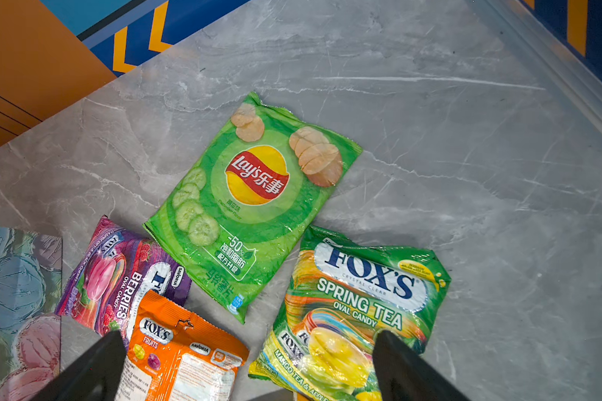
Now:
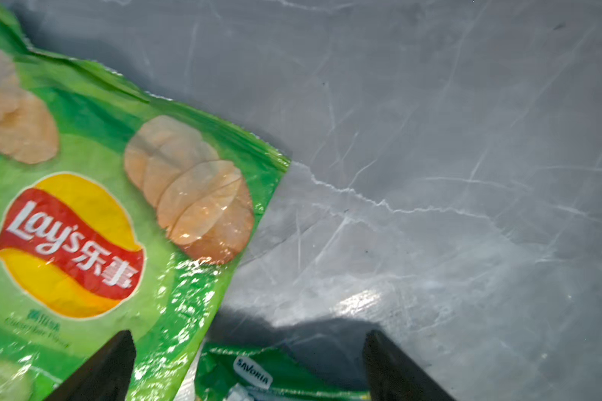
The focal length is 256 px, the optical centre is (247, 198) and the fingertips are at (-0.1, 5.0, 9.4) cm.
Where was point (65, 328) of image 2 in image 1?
[242, 210]
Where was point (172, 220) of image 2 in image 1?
[304, 163]
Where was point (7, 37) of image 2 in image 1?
[253, 100]
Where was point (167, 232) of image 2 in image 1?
[301, 168]
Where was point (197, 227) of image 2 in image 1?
[315, 168]
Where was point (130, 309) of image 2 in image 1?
[275, 203]
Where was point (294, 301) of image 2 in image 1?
[360, 218]
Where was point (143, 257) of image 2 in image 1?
[288, 178]
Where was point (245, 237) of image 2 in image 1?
[337, 178]
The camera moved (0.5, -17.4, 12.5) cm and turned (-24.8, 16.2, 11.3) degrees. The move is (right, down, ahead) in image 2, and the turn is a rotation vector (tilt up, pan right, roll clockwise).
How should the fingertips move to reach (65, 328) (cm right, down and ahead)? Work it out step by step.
In image 1: (242, 210)
Lens distortion: small
Without the rotation = (242, 210) rotated by (24.8, -16.2, -11.3) degrees = (154, 100)
Parallax in y = 100 - 328 = -228 px
Pixels from centre = 100 - 198 = -98 px
Depth = (focal length * move down - pixels from centre * move ahead) / parallax = (256 * (-17.4) - (-98) * 12.5) / (-228) = (-4454.4 - (-1225)) / (-228) = -3229.4 / (-228) = 14.2 cm
Right of the camera ~ -10.1 cm
Down from the camera ~ 6.8 cm
Offset = (right, down, depth) - fingertips = (-10.1, 6.8, 14.2) - (-0.1, 5.0, 9.4) = (-10.0, 1.8, 4.8) cm
Between the fingers? no
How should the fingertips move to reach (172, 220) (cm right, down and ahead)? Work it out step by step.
In image 1: (304, 163)
Lens distortion: small
Without the rotation = (304, 163) rotated by (24.8, -16.2, -11.3) degrees = (212, 31)
Parallax in y = 31 - 220 = -189 px
Pixels from centre = 31 - 198 = -167 px
Depth = (focal length * move down - pixels from centre * move ahead) / parallax = (256 * (-17.4) - (-167) * 12.5) / (-189) = (-4454.4 - (-2087.5)) / (-189) = -2366.9 / (-189) = 12.5 cm
Right of the camera = (x - centre x) * depth / focal length = (172 - 247) * 12.5 / 256 = -3.7 cm
Down from the camera = (y - centre y) * depth / focal length = (220 - 198) * 12.5 / 256 = 1.1 cm
Offset = (right, down, depth) - fingertips = (-3.7, 1.1, 12.5) - (-0.1, 5.0, 9.4) = (-3.6, -3.9, 3.1) cm
Between the fingers? no
